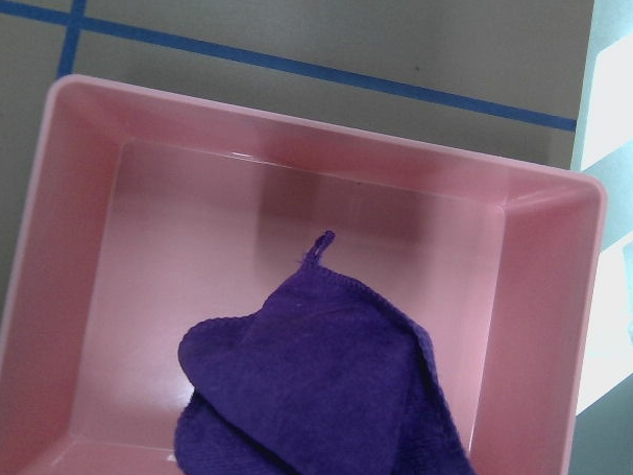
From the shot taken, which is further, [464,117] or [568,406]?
[464,117]

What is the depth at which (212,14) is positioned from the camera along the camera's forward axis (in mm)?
369

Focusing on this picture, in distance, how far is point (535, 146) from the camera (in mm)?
394

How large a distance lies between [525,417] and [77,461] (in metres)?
0.31

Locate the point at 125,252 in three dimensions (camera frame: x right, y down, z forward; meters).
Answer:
(-0.140, 0.011, 0.355)

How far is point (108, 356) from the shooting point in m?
0.35

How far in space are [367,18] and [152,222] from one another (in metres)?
0.23

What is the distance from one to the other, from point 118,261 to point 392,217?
0.685 ft

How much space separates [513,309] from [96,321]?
12.11 inches

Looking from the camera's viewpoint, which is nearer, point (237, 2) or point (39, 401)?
point (39, 401)

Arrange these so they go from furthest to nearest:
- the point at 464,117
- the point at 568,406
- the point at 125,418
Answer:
the point at 464,117, the point at 125,418, the point at 568,406

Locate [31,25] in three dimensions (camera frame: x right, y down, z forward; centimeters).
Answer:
(-21.0, -15.6, 35.4)

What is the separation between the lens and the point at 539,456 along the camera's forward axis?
0.31m

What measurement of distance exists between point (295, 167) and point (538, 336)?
0.21 meters

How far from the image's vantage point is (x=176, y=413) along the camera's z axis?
357 millimetres

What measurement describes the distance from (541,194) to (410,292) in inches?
4.69

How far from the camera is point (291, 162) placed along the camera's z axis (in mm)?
361

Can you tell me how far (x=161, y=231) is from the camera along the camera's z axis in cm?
35.8

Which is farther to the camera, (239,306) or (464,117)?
(464,117)

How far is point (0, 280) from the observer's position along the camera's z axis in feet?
1.14

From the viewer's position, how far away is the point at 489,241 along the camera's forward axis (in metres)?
0.39

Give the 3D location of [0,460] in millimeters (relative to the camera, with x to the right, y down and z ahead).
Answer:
(-174, 123, 266)

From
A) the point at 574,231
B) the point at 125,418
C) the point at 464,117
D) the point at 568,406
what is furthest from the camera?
the point at 464,117
